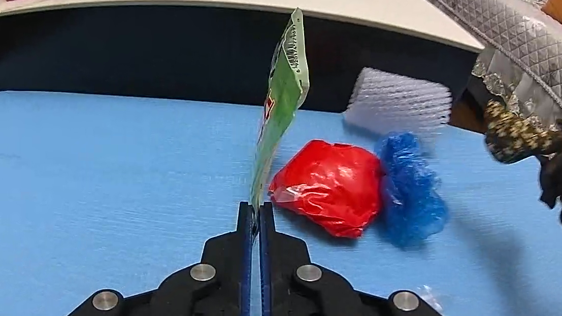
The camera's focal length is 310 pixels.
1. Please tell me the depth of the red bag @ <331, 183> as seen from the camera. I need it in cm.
Depth: 19.6 centimetres.
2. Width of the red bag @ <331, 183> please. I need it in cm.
The red bag @ <331, 183>: about 7.1 centimetres.
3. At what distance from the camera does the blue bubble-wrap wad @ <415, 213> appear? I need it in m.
That's 0.174 metres.
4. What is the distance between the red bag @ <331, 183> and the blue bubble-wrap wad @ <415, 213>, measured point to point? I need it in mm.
Around 59 millimetres, point to point.
